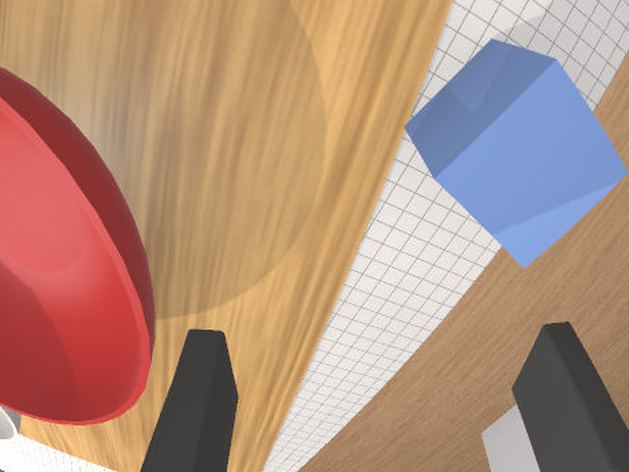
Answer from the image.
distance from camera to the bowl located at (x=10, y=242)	0.157 m
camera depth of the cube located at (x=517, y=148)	0.091 m
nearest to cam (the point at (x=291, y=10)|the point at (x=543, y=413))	the point at (x=543, y=413)
